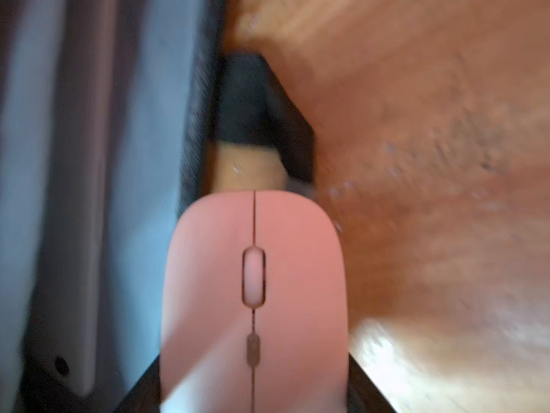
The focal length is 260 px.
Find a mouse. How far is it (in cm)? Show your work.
Location: (256, 356)
Edges: (161, 320), (347, 320)
Size in pixels = 347 - 161 = 186 px
Actual size ≈ 4.9 cm
Depth = focal length × actual size / size in pixels = 260 × 4.9 / 186 = 6.8 cm
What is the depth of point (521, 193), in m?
0.083
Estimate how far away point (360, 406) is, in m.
0.061
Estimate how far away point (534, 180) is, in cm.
8.1
